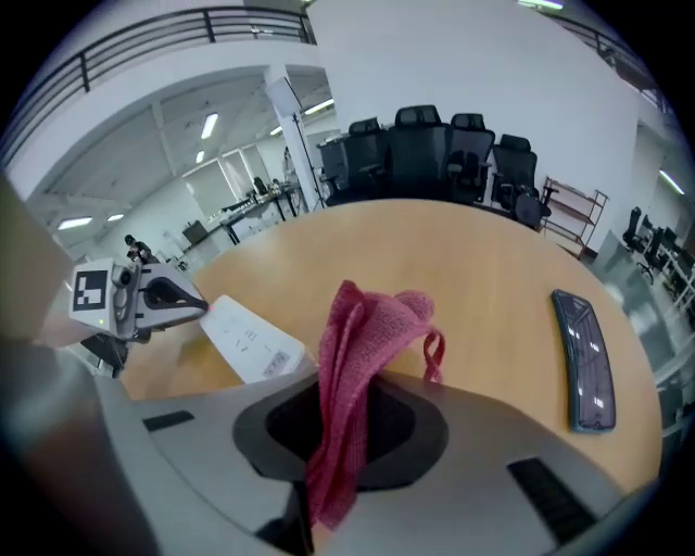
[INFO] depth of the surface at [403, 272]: 0.21 metres.
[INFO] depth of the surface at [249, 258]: 0.33 metres.
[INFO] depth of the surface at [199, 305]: 0.17 metres.
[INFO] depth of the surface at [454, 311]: 0.15 metres.
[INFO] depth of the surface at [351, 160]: 1.48 metres.
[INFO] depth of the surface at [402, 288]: 0.19 metres.
